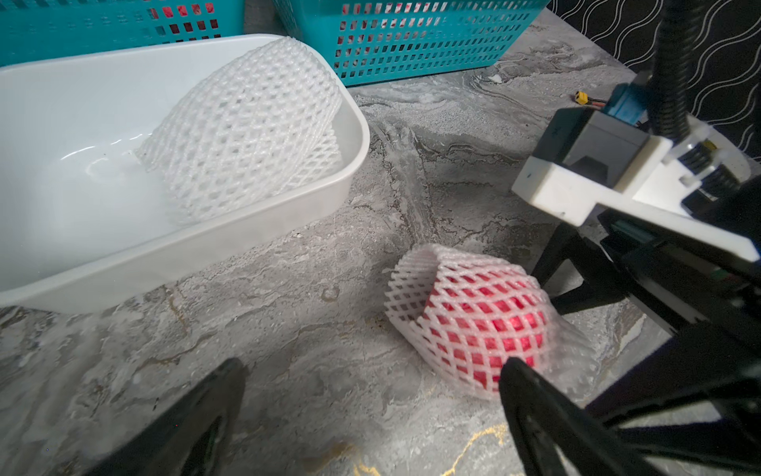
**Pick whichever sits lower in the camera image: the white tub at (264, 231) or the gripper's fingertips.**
The gripper's fingertips.

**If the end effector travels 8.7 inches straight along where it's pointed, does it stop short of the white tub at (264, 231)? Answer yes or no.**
No.

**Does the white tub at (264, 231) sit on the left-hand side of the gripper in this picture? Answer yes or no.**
Yes.

